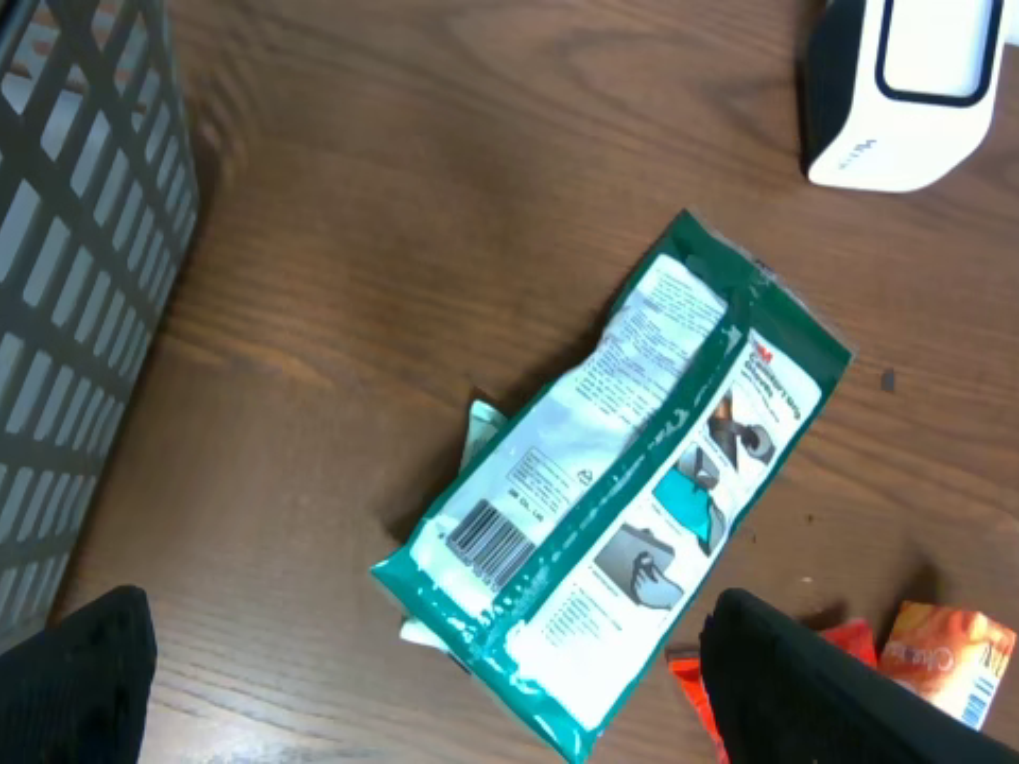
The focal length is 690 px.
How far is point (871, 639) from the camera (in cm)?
37.4
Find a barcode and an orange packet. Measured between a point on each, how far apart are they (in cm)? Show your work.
Barcode: pixel (487, 540), depth ~ 33.9 cm
Orange packet: pixel (950, 648), depth ~ 35.0 cm
Gap across the image ~ 24.6 cm
Depth gap = 35.0 - 33.9 = 1.1 cm
Total distance = sqrt(gap across the image**2 + depth gap**2) = sqrt(24.6**2 + 1.1**2) = 24.6 cm
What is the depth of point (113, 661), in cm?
8.9
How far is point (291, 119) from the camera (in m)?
0.421
